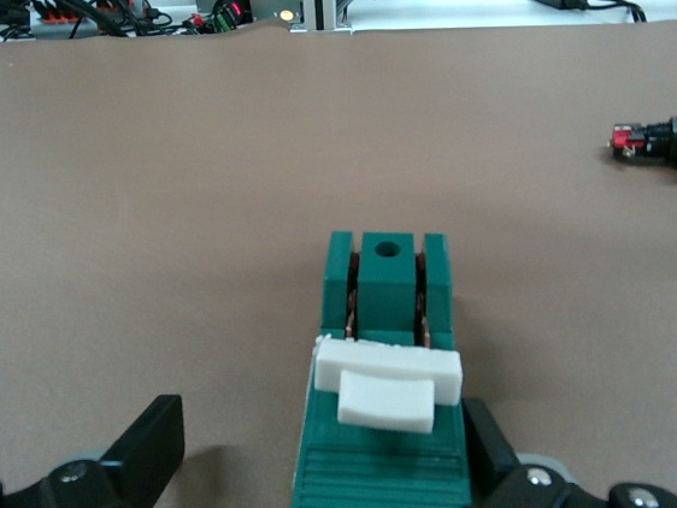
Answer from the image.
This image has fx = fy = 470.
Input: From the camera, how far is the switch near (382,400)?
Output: about 112mm
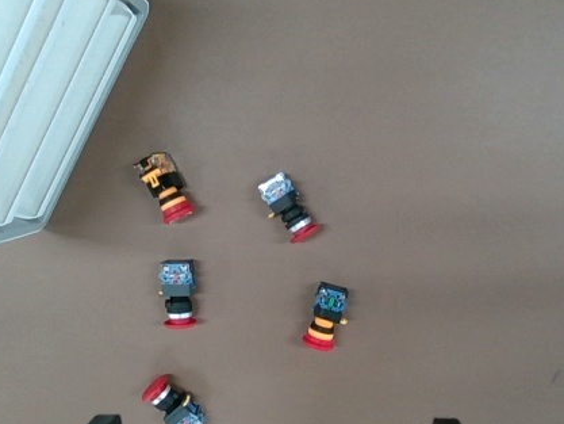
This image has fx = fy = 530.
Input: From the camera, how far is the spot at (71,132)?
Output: about 576mm
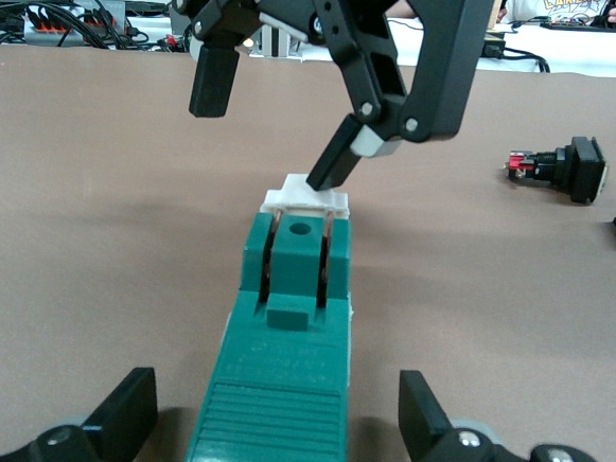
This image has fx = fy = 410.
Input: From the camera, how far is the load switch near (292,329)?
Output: about 143mm
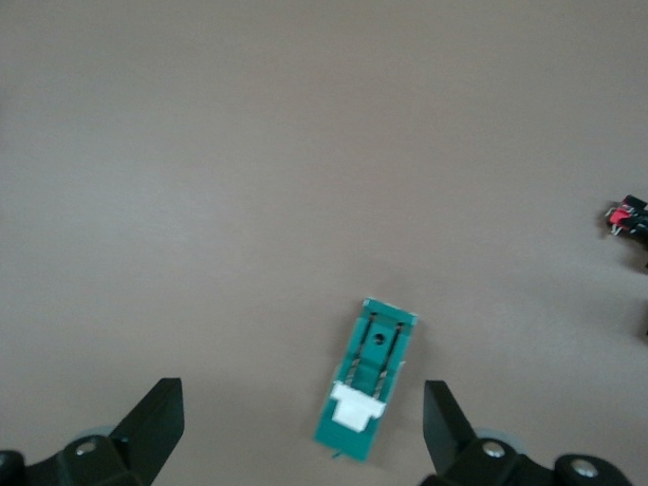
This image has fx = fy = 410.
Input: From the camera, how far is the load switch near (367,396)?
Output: about 302mm
